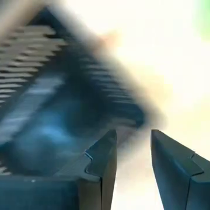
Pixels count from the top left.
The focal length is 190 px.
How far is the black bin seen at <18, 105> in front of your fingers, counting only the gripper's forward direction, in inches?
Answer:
About 2.5 inches.
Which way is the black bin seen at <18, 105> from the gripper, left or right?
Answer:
Left, that's it.
